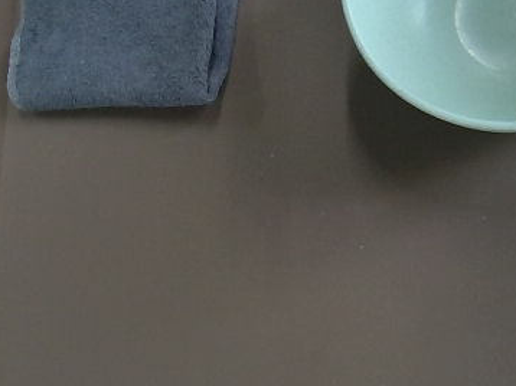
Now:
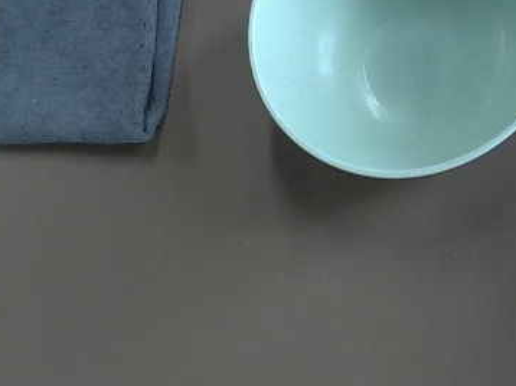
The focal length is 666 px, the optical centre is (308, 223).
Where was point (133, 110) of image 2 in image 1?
[196, 68]
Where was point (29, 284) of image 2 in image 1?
[77, 261]
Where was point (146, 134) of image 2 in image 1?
[210, 95]
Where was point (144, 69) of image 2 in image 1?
[207, 24]
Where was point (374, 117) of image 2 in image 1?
[474, 67]
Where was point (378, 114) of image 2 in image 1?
[479, 64]
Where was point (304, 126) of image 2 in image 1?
[403, 76]
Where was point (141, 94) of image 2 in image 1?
[205, 51]
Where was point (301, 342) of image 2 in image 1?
[387, 319]
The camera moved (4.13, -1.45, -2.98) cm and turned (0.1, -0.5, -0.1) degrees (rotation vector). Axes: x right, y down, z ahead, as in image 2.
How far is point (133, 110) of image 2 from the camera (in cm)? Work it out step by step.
Match in image 1: (196, 68)
Lens distortion: small
Without the rotation = (196, 68) rotated by (-0.1, 0.5, 0.1) degrees = (202, 69)
Shift in x = 202 - 133 = 69 px
Pixels from centre = 202 - 308 = -106 px
Depth = (focal length * move right - pixels from centre * move ahead) / shift = (666 * 4.13 - (-106) * (-2.98)) / 69 = (2750.58 - 315.88) / 69 = 2434.7 / 69 = 35.3 cm
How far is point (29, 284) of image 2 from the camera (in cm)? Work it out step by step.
Match in image 1: (77, 261)
Lens distortion: small
Without the rotation = (77, 261) rotated by (-0.1, 0.5, 0.1) degrees = (83, 262)
Shift in x = 83 - 29 = 54 px
Pixels from centre = 83 - 308 = -225 px
Depth = (focal length * move right - pixels from centre * move ahead) / shift = (666 * 4.13 - (-225) * (-2.98)) / 54 = (2750.58 - 670.5) / 54 = 2080.08 / 54 = 38.5 cm
